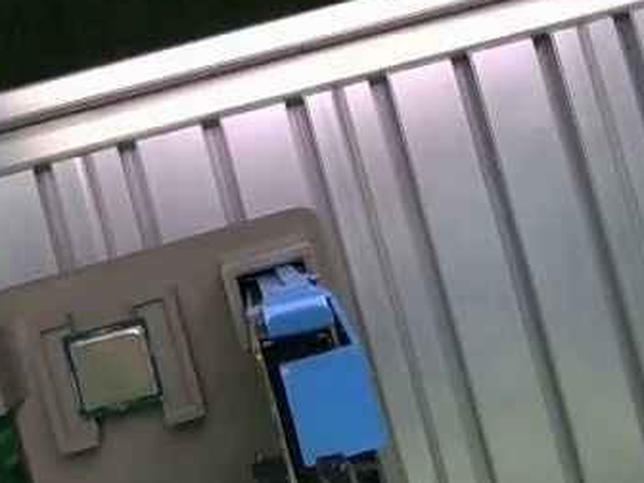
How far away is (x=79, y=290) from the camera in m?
0.330

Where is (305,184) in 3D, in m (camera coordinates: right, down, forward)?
(-0.008, -0.026, 0.347)

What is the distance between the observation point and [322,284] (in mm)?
343

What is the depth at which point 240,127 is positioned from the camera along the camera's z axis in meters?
0.342

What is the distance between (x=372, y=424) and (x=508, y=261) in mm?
185

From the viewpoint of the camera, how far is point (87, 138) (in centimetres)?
33.4

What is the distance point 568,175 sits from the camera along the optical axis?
1.180 ft

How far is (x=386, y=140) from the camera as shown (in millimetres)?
351

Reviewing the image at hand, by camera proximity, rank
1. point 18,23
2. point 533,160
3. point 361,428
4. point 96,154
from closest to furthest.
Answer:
1. point 361,428
2. point 96,154
3. point 533,160
4. point 18,23

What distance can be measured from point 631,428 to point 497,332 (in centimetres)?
7.6

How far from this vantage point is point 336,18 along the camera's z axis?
0.342 meters

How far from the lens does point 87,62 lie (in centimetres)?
108.8

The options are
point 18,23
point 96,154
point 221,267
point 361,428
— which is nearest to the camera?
point 361,428

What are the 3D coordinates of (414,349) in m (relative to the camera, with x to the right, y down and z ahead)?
(0.042, 0.048, 0.357)

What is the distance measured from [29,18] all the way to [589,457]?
1001 millimetres

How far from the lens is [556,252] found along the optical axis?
361mm

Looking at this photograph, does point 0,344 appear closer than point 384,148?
Yes

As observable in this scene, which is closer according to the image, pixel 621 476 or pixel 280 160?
pixel 280 160

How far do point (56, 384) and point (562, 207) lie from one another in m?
0.240

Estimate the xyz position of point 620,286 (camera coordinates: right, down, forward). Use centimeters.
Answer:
(13.7, 2.0, 36.5)

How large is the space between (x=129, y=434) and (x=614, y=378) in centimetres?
22.2

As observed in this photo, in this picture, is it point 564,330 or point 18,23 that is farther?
point 18,23

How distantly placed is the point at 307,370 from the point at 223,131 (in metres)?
0.176
